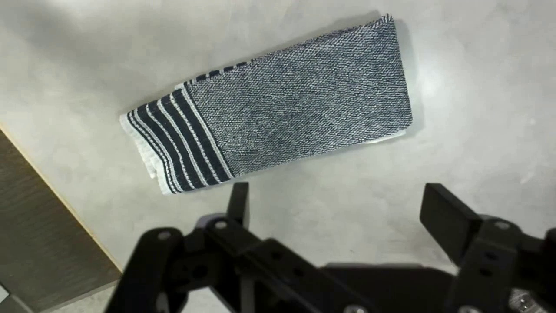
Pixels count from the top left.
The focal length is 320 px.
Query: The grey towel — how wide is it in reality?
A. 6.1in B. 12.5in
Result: A
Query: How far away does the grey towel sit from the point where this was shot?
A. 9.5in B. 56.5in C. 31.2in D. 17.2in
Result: D
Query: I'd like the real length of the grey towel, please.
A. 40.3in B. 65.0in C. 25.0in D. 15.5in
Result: D
